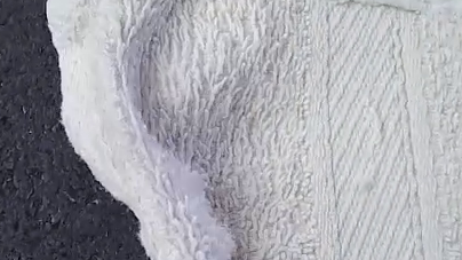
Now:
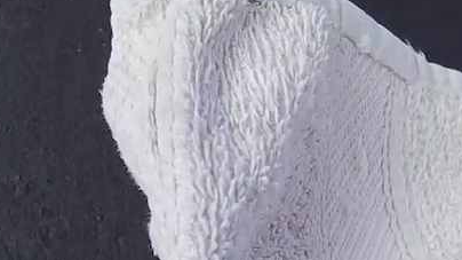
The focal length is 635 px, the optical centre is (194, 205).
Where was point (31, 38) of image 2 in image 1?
out of view
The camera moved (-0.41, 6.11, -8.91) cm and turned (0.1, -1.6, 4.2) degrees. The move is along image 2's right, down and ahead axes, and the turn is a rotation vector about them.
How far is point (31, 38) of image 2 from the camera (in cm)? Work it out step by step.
In image 1: out of view, so can't triangulate
Depth ≈ 20.0 cm
